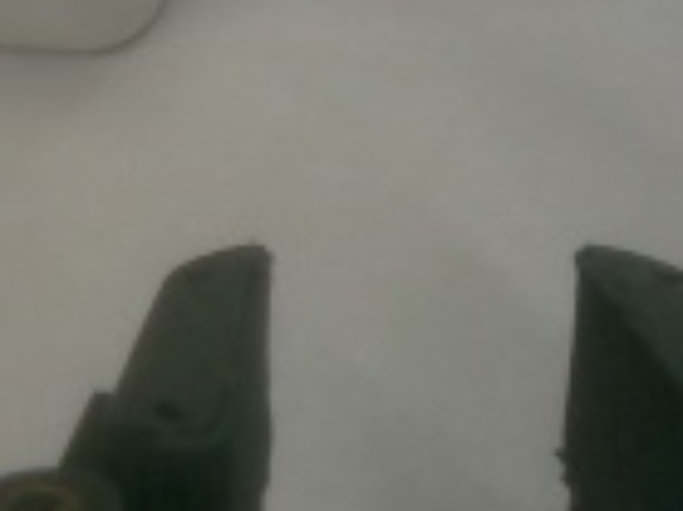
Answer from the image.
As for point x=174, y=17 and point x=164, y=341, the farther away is point x=174, y=17.
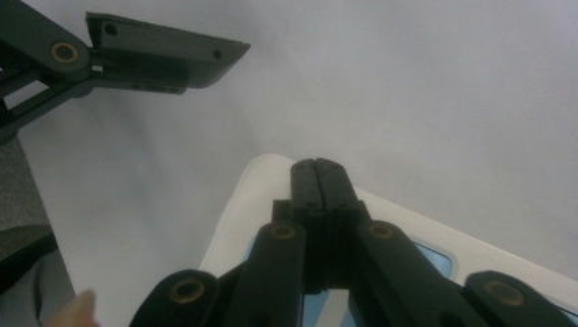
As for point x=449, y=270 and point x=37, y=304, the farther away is point x=37, y=304.
